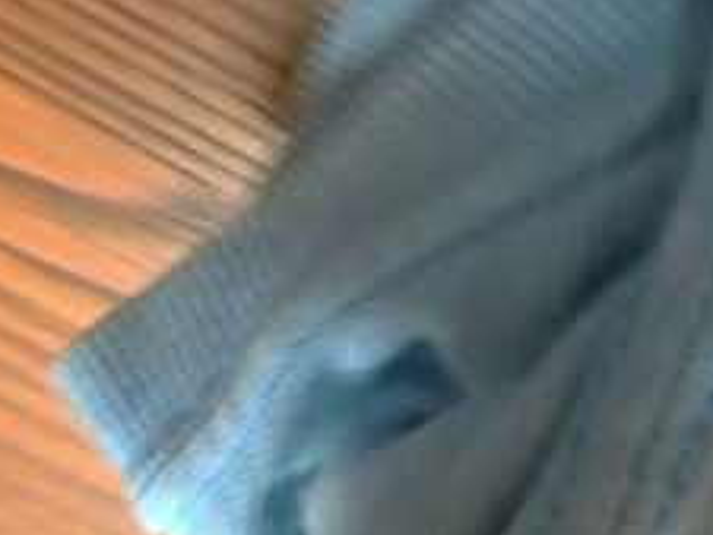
How far does the camera sit from the spot at pixel (502, 216)?
112 millimetres

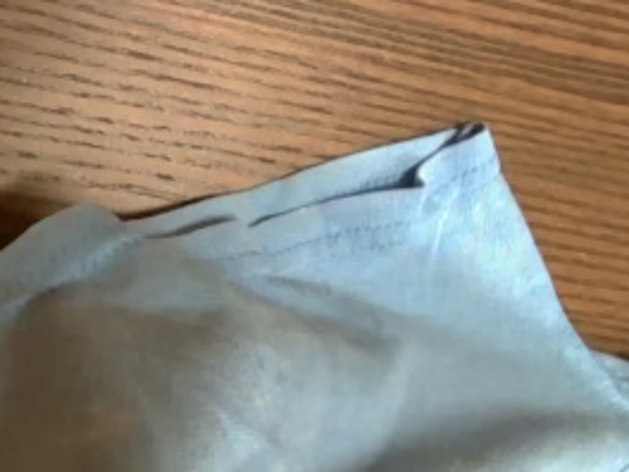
How far does the camera sit from the spot at pixel (127, 246)?
190 millimetres

